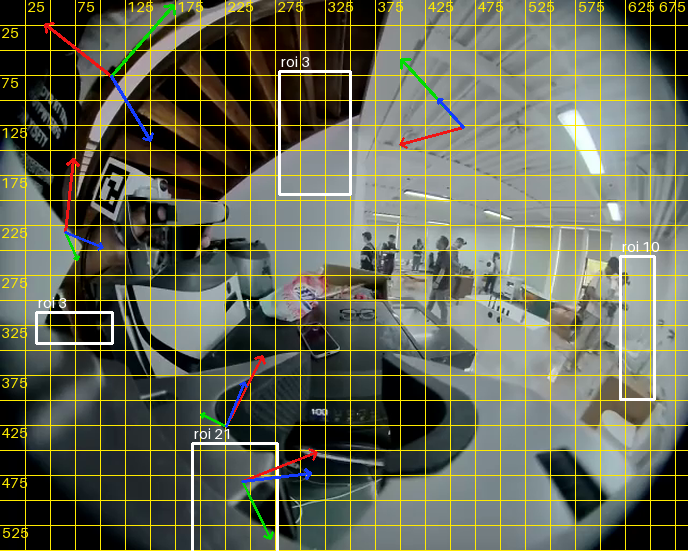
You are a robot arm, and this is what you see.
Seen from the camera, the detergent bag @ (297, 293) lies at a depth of 58 centimeters.
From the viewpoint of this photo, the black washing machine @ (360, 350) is 44 centimeters away.
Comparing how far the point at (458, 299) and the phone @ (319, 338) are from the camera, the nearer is the phone @ (319, 338).
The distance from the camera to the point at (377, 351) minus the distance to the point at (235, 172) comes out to -82 centimeters.
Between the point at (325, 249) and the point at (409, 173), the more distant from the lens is the point at (409, 173).
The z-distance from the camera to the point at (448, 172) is 247 centimeters.
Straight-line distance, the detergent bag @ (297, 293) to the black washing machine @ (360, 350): 30 centimeters.
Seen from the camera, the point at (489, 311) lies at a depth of 217 centimeters.
